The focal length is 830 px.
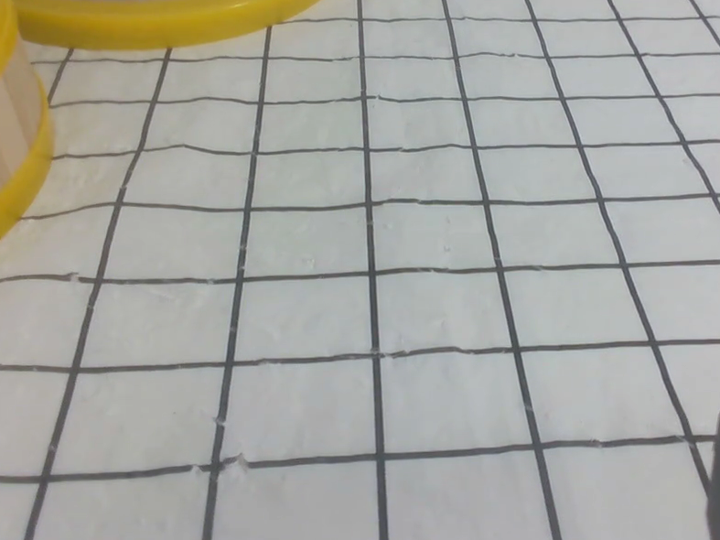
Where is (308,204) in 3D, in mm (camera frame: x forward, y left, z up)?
(343, 21, 27)

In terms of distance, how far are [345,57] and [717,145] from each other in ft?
0.63

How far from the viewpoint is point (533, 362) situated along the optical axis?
0.28 meters

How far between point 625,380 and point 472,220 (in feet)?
0.31

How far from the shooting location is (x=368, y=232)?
0.33 meters

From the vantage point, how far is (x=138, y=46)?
0.44m

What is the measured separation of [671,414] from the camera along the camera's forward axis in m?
0.26

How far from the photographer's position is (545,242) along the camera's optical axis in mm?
322

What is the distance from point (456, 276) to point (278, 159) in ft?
0.35

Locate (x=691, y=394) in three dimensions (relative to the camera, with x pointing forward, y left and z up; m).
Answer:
(0.264, -0.108, -0.041)

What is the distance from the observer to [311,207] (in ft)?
1.12

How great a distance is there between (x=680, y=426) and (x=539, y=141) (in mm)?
162

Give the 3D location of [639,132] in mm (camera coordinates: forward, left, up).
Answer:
(377, -130, 64)

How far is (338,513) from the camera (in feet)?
0.78

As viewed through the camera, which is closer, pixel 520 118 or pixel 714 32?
pixel 520 118

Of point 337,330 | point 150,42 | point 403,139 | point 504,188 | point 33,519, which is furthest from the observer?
point 150,42

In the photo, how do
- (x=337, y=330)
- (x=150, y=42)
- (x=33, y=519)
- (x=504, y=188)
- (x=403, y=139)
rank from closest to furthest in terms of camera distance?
(x=33, y=519) < (x=337, y=330) < (x=504, y=188) < (x=403, y=139) < (x=150, y=42)

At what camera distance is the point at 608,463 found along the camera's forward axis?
246mm

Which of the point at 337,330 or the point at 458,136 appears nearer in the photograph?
the point at 337,330

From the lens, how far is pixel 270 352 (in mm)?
284

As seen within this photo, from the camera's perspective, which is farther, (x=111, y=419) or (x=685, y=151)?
(x=685, y=151)

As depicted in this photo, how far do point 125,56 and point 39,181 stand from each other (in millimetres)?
109

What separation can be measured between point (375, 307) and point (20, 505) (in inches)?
4.91
